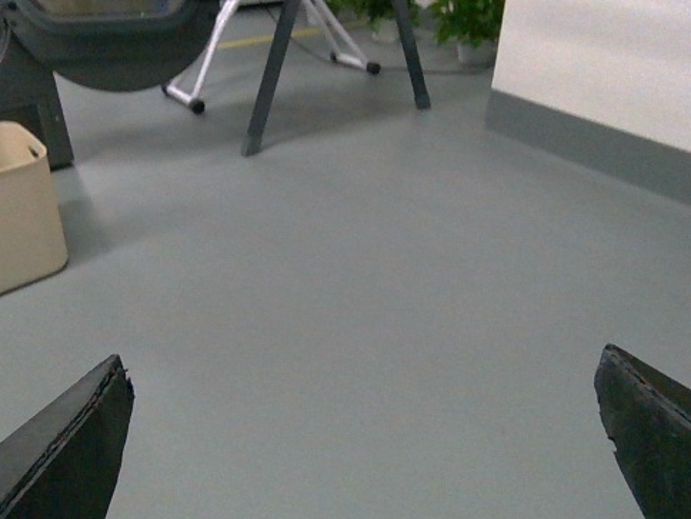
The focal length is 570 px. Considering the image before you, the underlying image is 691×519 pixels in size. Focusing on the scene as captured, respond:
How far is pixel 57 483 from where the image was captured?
7.4 cm

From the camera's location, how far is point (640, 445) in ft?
0.30

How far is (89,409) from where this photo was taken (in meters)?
0.08

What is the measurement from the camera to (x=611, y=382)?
0.10m

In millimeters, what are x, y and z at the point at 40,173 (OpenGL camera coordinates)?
(-532, 149, -948)

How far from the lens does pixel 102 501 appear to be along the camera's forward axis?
8.7 cm

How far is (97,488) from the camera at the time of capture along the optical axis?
0.09 meters

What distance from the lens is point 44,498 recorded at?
7.2 centimetres

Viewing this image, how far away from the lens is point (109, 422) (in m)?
0.09

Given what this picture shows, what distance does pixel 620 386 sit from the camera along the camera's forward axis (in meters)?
0.10

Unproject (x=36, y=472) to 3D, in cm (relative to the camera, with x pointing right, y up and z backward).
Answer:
(-3.9, -2.7, -7.0)

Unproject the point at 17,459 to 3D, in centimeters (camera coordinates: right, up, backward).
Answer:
(-4.2, -2.6, -7.1)
